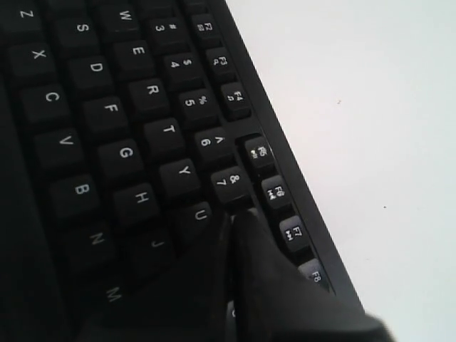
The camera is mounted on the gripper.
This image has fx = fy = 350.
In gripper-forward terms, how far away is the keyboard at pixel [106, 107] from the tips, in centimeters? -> ~3.8 cm
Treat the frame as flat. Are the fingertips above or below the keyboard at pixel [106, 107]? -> below
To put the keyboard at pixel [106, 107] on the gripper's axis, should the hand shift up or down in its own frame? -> up
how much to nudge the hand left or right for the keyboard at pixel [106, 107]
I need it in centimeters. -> left: 4.9 cm
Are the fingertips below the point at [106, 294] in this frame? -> no
